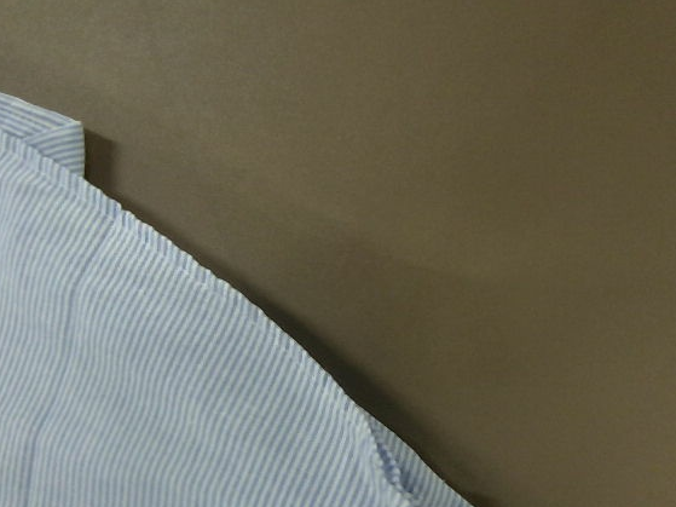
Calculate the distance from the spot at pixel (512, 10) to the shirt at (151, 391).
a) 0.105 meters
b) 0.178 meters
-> b)
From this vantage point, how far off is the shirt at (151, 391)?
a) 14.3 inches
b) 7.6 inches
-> b)
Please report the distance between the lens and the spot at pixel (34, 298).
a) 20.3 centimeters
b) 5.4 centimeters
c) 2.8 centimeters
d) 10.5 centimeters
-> a)
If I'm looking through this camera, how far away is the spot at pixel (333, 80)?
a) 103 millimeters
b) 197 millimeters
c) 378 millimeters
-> b)
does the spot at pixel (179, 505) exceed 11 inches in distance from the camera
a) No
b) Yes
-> a)
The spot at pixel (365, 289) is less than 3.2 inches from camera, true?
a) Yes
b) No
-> b)
